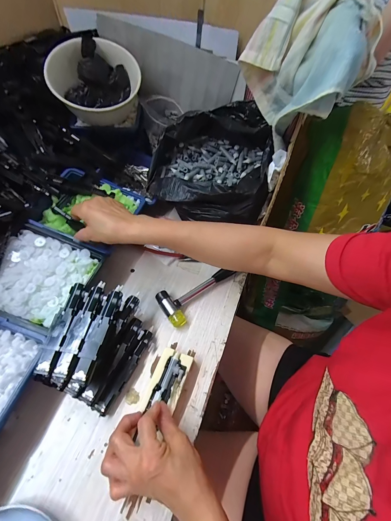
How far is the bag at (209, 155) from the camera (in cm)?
49.4
